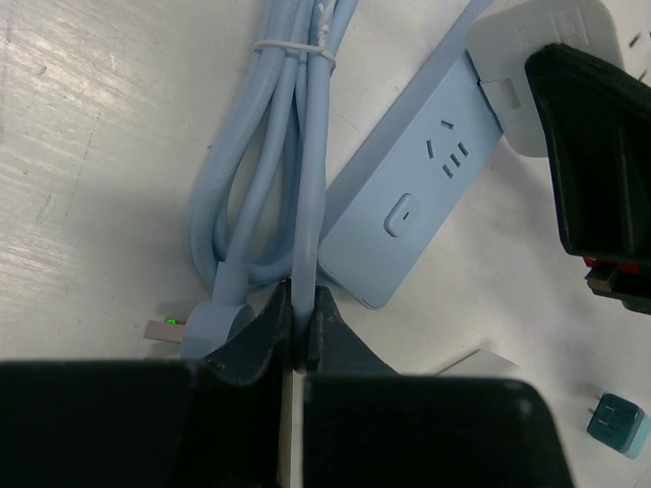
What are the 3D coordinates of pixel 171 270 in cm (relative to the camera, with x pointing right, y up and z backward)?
(-5.7, -0.9, -14.8)

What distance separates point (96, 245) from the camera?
5.30 inches

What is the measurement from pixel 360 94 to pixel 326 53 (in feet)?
0.16

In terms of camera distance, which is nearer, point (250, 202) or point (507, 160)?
point (250, 202)

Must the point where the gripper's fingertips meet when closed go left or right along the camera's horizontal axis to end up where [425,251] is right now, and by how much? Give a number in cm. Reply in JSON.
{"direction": "right", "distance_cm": 5.9}

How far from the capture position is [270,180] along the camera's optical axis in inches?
5.37

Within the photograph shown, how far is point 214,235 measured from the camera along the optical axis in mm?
140

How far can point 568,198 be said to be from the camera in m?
0.16

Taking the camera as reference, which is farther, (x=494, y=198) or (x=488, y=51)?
(x=494, y=198)

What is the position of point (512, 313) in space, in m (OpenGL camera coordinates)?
(0.122, -0.043, -0.256)

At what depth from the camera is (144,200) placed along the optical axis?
0.14 m

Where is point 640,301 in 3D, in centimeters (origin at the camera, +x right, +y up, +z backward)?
(12.3, -2.1, -15.3)

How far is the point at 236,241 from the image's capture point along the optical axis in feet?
0.44

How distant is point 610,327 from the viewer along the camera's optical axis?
12.82 inches

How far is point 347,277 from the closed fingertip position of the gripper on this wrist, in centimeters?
1.7

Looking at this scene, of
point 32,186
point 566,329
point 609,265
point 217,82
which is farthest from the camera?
point 566,329

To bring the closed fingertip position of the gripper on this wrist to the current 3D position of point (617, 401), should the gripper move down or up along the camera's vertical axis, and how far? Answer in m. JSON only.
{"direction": "down", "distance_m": 0.113}

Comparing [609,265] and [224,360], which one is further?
[609,265]

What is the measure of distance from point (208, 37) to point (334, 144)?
6.3 cm

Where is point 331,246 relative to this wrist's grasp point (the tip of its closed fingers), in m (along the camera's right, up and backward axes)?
(0.009, 0.018, 0.001)

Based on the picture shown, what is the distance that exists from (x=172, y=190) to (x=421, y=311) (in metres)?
0.14

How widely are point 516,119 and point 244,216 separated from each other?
0.12m

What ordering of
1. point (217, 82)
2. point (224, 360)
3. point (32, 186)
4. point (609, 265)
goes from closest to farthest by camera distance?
1. point (224, 360)
2. point (32, 186)
3. point (217, 82)
4. point (609, 265)

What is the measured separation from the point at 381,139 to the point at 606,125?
79mm

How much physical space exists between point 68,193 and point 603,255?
19.6 cm

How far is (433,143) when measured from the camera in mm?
164

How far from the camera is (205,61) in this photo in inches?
5.55
